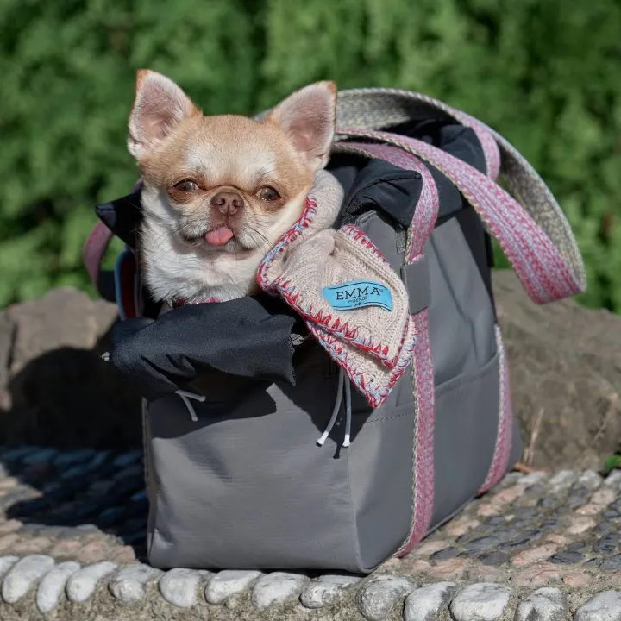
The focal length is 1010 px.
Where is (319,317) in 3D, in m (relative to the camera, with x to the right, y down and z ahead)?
(0.02, 0.02, 2.16)

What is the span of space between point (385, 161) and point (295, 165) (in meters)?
0.26

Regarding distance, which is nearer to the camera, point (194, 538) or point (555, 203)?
point (194, 538)

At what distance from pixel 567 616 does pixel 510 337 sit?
1.51 meters

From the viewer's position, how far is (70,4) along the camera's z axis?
4648 mm

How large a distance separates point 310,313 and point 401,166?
0.59 meters

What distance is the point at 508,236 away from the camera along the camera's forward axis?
2.75 meters

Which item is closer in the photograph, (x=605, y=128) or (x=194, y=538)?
(x=194, y=538)

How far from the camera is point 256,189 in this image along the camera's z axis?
8.27 ft

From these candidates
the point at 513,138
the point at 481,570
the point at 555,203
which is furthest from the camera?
the point at 513,138

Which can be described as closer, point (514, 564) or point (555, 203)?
point (514, 564)

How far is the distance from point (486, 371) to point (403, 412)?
0.50 metres

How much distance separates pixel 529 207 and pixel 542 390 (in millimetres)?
653

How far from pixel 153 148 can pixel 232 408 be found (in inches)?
29.9

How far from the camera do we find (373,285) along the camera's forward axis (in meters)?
2.21

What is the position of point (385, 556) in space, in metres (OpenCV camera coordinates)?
(0.18, 0.60, 2.46)

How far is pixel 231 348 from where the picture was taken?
2199 mm

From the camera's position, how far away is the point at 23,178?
479cm

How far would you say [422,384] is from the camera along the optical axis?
2535mm

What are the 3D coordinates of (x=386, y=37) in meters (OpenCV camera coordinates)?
(0.32, -1.14, 4.24)

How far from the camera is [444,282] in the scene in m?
2.72

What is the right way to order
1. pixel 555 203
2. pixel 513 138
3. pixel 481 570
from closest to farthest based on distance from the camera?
pixel 481 570 < pixel 555 203 < pixel 513 138

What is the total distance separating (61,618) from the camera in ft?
8.45
